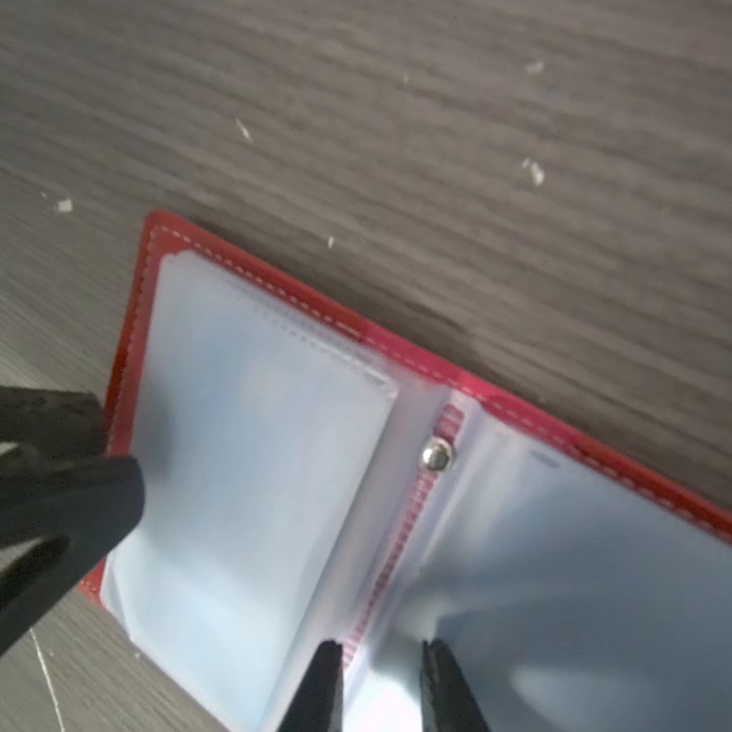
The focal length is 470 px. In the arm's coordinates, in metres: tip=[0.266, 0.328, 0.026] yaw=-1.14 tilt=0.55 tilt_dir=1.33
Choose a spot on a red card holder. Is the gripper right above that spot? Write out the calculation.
Red card holder: pixel (373, 504)
Where the gripper would land: (390, 649)
Offset right in the picture ≈ -0.003 m
Offset up in the picture ≈ 0.029 m
Picture right, in the arm's axes = (cos(yaw), sin(yaw)) = (cos(-1.14), sin(-1.14)) = (0.418, -0.909)
Picture up, in the arm's axes = (-sin(yaw), cos(yaw)) = (0.909, 0.418)
Move = offset right × picture right + offset up × picture up = -0.003 × (0.418, -0.909) + 0.029 × (0.909, 0.418) = (0.025, 0.015) m
Goal = tip + move = (0.266, 0.328) + (0.025, 0.015) = (0.291, 0.343) m
Distance to move = √(0.025² + 0.015²) = 0.029 m
Lined up (within 0.02 m)? 0.029 ≥ 0.02, so no
